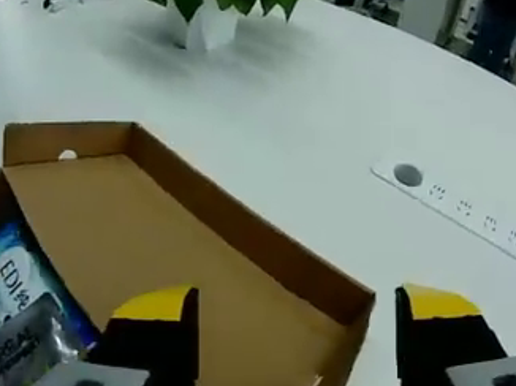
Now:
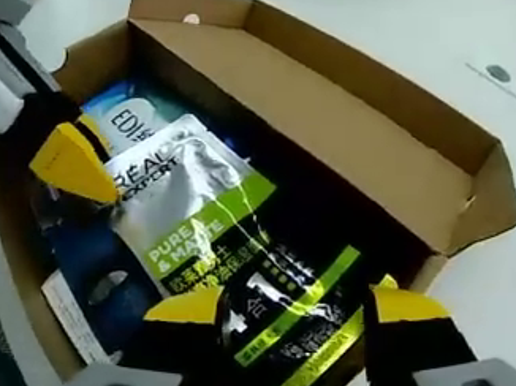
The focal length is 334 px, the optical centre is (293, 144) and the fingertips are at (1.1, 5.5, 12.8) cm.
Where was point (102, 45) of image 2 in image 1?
out of view
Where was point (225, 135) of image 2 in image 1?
[75, 316]
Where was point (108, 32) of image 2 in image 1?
out of view
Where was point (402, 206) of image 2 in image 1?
out of view
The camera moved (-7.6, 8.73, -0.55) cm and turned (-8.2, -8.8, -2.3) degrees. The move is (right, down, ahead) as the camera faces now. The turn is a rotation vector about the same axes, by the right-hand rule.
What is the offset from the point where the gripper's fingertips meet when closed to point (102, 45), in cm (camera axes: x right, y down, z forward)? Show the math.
Same point in image 1: out of view, so can't triangulate
Estimated depth ≈ 24.4 cm
Right of the camera ≈ -16.5 cm
Down from the camera ≈ -8.6 cm
Offset = (right, down, depth) - fingertips = (-16.5, -8.6, 24.4) - (1.1, 5.5, 12.8) = (-17.6, -14.1, 11.6) cm
Between the fingers? no
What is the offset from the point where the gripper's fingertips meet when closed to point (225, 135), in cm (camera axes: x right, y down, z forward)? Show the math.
Same point in image 1: (75, 316)
Lens distortion: too large to triangulate
Estimated depth ≈ 20.3 cm
Right of the camera = (x - centre x) × depth / focal length = (225 - 293) × 20.3 / 334 = -4.1 cm
Down from the camera = (y - centre y) × depth / focal length = (135 - 144) × 20.3 / 334 = -0.5 cm
Offset = (right, down, depth) - fingertips = (-4.1, -0.5, 20.3) - (1.1, 5.5, 12.8) = (-5.2, -6.0, 7.5) cm
Between the fingers? no
